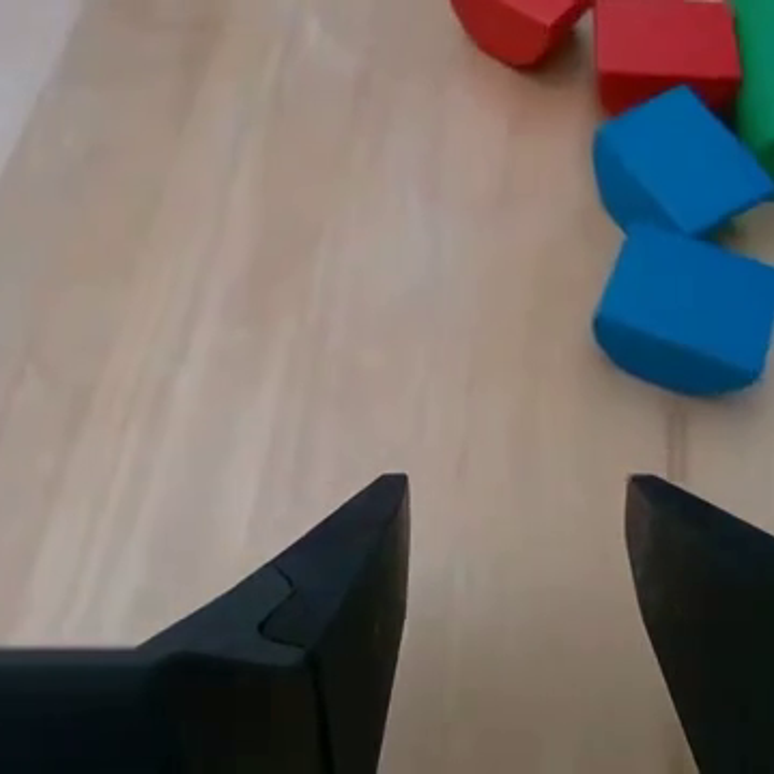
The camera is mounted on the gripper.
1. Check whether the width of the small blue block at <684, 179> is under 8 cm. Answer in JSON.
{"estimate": true}
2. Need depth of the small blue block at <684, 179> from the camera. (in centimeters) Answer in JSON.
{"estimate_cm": 17.0}
